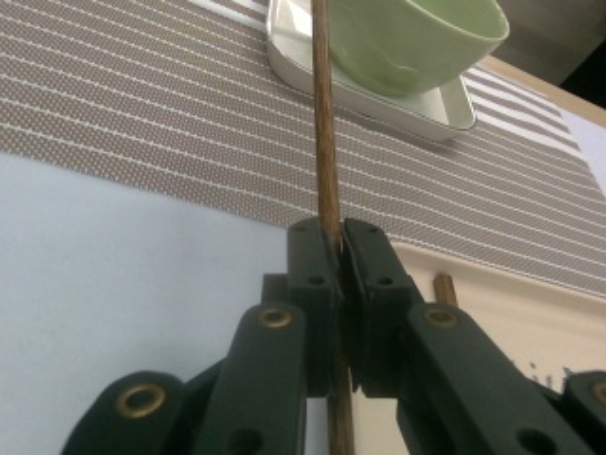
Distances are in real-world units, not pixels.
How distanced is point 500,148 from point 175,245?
0.847 feet

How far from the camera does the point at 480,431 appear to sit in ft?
0.16

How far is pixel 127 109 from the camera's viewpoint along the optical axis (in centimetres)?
18.6

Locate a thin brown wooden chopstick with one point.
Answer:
(324, 122)

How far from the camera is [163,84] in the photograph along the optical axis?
0.20m

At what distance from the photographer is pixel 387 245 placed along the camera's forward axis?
0.09 m

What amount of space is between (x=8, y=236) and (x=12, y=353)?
4.1cm

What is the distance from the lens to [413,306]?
75 millimetres

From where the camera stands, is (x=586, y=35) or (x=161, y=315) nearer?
(x=161, y=315)

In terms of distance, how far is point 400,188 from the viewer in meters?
0.23

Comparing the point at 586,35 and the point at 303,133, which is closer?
the point at 303,133

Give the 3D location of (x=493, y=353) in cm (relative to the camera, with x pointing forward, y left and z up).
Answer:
(6.2, -2.8, -1.9)

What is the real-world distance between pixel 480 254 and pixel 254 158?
0.14 metres

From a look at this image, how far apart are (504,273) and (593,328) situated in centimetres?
6.9

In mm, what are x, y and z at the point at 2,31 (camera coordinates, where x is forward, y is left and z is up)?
(181, 136, 89)

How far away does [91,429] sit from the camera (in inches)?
1.92

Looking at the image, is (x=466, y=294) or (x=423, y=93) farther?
(x=423, y=93)

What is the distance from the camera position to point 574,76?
1.26 meters
